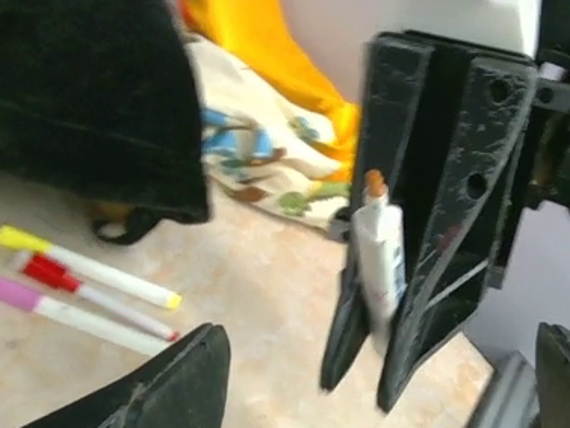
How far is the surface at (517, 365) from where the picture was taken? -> about 29.3 inches
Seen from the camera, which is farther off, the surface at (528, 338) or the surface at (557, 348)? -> the surface at (528, 338)
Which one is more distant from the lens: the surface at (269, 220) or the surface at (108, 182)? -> the surface at (269, 220)
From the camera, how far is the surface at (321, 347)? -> about 21.6 inches
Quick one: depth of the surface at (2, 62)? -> about 13.4 inches
